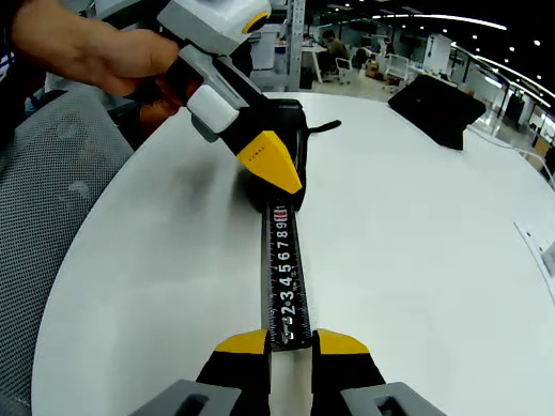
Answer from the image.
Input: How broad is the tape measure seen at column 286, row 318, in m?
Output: approximately 0.025 m
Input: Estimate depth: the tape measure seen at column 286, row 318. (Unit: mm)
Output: approximately 116 mm
